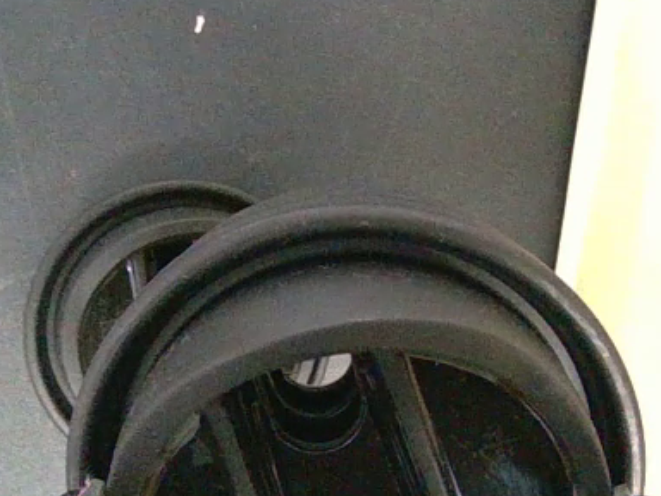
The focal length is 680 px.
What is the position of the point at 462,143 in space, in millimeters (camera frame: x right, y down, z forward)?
(45, -35, 230)

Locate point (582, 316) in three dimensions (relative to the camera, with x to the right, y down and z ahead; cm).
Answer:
(3.7, 1.0, 9.6)

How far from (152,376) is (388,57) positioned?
0.164 meters

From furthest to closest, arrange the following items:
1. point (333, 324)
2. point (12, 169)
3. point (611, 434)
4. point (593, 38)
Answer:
point (593, 38) → point (12, 169) → point (611, 434) → point (333, 324)

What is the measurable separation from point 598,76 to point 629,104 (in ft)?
0.049

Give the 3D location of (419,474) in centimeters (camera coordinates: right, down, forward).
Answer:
(1.3, 3.3, 9.5)

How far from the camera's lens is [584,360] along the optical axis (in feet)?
0.323

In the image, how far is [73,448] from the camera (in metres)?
0.098

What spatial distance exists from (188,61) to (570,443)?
17.5 cm

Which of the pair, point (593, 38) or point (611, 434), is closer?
point (611, 434)

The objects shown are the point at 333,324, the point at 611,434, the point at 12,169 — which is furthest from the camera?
the point at 12,169

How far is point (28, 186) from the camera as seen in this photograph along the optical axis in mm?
213

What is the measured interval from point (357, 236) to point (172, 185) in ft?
0.401

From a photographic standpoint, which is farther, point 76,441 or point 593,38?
point 593,38

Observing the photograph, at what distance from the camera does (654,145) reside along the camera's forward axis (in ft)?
0.782

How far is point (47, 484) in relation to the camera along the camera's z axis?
21.5 cm

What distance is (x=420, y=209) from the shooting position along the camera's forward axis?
94 millimetres

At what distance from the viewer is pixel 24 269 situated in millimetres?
213

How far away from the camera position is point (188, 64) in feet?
0.718

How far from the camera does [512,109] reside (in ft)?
0.763

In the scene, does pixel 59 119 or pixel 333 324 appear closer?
pixel 333 324

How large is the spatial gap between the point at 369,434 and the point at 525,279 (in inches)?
1.28

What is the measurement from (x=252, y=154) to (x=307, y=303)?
144 mm
